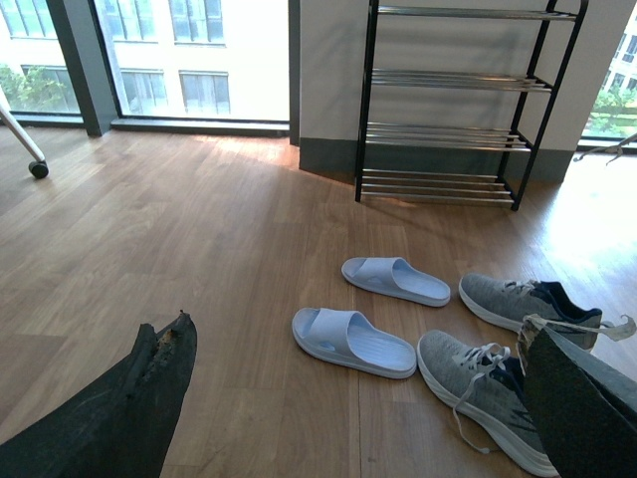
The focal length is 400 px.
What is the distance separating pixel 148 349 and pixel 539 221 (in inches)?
49.78

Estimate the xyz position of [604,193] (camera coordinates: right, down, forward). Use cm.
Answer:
(95.6, -17.0, 131.3)

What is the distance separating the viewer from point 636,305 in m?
0.84

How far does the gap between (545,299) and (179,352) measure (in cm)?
76.0

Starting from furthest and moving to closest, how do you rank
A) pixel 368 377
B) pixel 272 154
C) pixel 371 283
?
pixel 272 154, pixel 371 283, pixel 368 377

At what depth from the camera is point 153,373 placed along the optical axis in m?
0.08

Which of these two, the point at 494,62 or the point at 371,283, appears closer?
the point at 371,283

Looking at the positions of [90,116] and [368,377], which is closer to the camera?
[368,377]

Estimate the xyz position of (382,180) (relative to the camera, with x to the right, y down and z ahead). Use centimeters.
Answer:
(21.9, -21.7, 135.3)

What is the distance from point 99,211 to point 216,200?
0.34m

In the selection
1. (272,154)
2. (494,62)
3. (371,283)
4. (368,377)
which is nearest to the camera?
(368,377)

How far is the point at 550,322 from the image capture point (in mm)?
668

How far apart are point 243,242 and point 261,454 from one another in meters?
0.55

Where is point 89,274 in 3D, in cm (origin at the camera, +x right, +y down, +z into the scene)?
(-52.3, 6.8, 90.1)

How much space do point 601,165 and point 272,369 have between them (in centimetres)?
154.1

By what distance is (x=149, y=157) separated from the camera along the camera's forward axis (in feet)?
4.94

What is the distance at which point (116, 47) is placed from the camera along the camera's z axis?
171.0 centimetres

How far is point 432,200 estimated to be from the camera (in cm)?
124.4

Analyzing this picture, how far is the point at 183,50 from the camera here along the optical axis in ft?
5.53

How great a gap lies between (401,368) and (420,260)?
1.185 ft

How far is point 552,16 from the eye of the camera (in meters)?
0.91

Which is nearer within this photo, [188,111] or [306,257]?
[306,257]

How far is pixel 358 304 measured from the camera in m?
0.84
